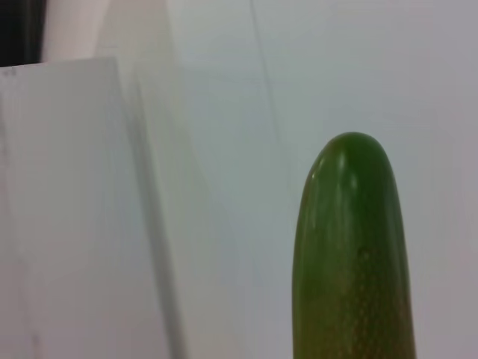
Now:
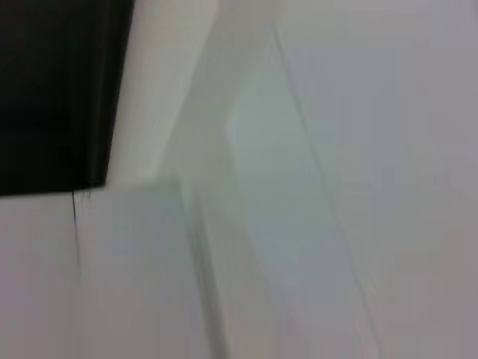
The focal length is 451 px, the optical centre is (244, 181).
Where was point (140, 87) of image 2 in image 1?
out of view
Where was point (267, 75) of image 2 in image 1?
out of view
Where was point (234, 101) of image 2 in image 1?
out of view
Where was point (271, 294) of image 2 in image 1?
[202, 187]
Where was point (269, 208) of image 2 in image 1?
[206, 97]
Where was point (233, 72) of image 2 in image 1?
out of view
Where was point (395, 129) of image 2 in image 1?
[349, 22]
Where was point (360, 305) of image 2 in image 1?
[287, 209]
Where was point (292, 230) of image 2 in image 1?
[227, 125]
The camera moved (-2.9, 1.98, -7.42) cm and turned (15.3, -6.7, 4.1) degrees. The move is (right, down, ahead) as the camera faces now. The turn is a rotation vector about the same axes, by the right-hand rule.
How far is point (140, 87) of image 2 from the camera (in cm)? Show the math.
In image 1: out of view, so can't triangulate
Depth ≈ 208.7 cm
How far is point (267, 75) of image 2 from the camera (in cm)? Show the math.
In image 1: out of view, so can't triangulate
Depth ≈ 97.3 cm
